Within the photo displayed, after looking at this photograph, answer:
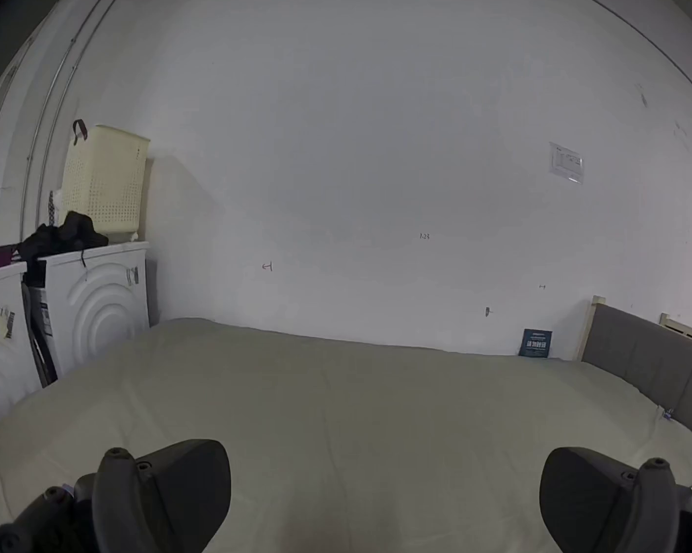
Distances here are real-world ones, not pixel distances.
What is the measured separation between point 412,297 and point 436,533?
949 millimetres

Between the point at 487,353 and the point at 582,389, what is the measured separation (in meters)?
0.503

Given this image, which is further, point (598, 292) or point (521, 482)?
point (598, 292)

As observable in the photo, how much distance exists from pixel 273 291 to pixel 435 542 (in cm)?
109.8

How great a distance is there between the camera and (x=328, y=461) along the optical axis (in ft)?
1.462

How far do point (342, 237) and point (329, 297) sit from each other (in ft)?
0.860

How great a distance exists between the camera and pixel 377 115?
42.65 inches

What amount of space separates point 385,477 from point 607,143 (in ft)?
6.101

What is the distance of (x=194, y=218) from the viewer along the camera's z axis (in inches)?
47.55

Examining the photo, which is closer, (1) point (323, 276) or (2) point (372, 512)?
(2) point (372, 512)

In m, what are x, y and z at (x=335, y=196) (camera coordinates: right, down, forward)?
(-0.049, -0.335, 1.144)

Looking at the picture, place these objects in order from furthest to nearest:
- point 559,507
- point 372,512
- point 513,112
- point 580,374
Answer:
1. point 513,112
2. point 580,374
3. point 372,512
4. point 559,507

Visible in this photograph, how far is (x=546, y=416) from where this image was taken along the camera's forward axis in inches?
22.59

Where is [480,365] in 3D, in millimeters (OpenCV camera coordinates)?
(526, 346, 964)

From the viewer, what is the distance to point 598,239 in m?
1.043

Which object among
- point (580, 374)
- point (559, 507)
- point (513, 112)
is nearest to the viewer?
point (559, 507)

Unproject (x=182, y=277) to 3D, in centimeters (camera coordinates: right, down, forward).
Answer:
(-81.0, -1.8, 124.9)

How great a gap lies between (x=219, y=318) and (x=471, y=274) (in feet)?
3.873

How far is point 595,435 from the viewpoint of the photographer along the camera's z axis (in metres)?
0.450

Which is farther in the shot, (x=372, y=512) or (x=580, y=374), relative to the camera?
(x=580, y=374)

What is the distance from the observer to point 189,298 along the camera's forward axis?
4.126 feet

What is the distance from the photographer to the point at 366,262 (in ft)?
3.823

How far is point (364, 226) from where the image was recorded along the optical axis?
45.24 inches
